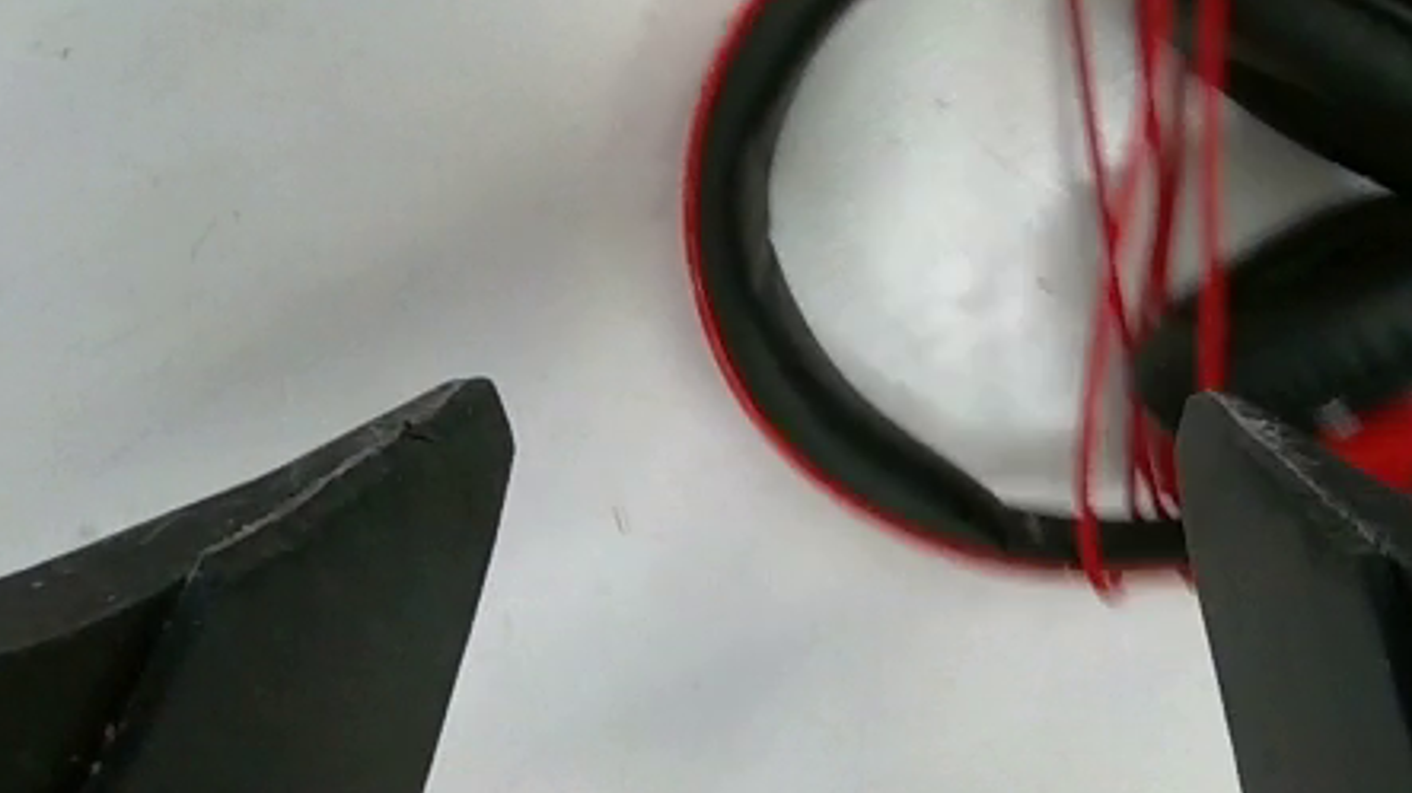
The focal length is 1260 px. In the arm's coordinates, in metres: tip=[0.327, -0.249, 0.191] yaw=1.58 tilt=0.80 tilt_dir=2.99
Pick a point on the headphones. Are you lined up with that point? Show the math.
Headphones: pixel (1381, 23)
Spot straight below the gripper: (763, 287)
Error right in the image ≈ 0.115 m
Error up in the image ≈ 0.055 m
Image right, in the arm's axes = (cos(yaw), sin(yaw)) = (cos(1.58), sin(1.58)) = (-0.009, 1.000)
Image up, in the arm's axes = (-sin(yaw), cos(yaw)) = (-1.000, -0.009)
Move = error right * image right + error up * image up = 0.115 * (-0.009, 1.000) + 0.055 * (-1.000, -0.009) = (-0.056, 0.115) m
New position = tip + move = (0.327, -0.249) + (-0.056, 0.115) = (0.271, -0.134) m
Distance to move = sqrt((-0.056)^2 + 0.115^2) = 0.128 m
Lined up (within 0.02 m)? 0.128 >= 0.02, so no
